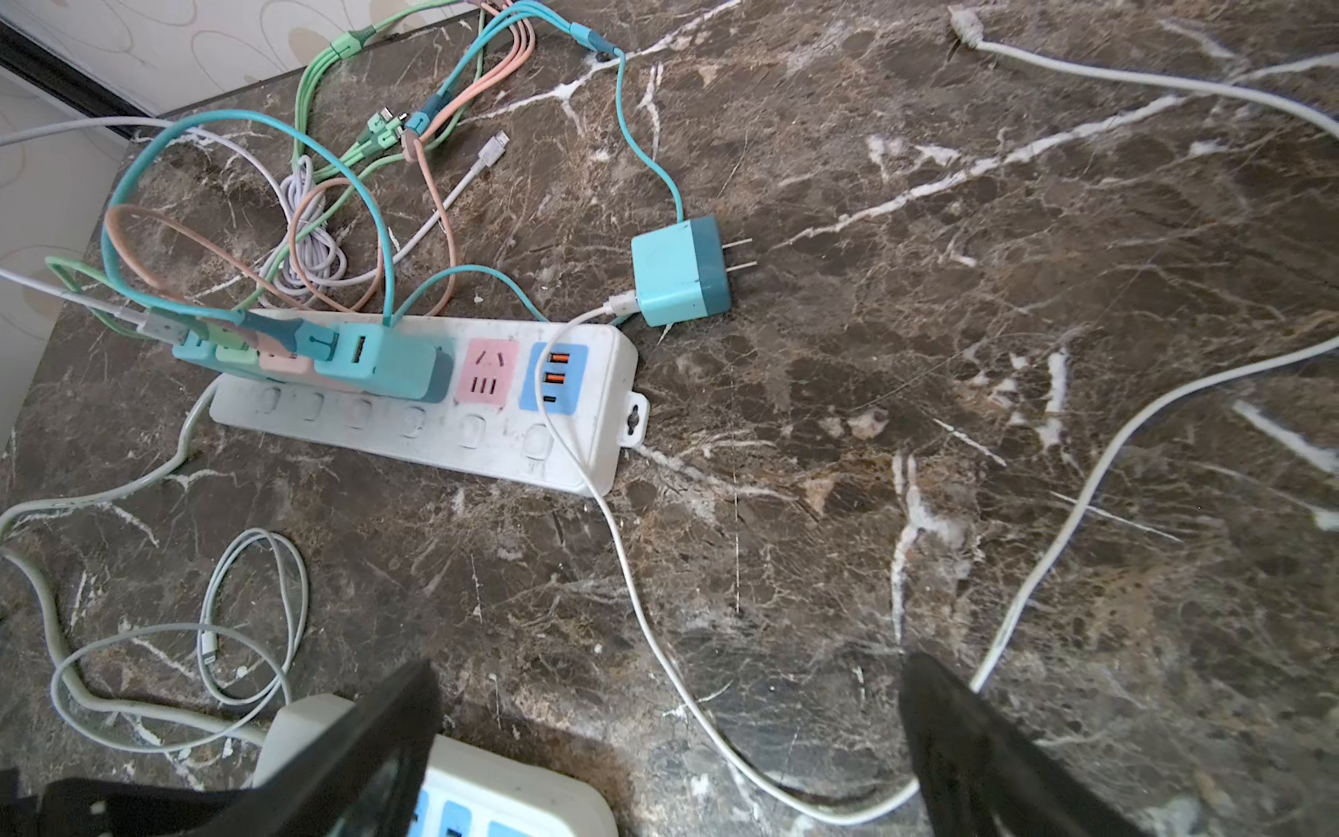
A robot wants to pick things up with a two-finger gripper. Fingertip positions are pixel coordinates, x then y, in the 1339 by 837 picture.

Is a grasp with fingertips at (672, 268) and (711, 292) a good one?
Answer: No

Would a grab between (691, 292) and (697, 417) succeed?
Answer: No

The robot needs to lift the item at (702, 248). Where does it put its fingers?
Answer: [[688, 212], [719, 354]]

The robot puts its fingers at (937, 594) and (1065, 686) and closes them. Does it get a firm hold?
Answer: No

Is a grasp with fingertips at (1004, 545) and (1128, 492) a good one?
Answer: No

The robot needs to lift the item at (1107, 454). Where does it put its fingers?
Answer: [[1000, 483], [1136, 558]]

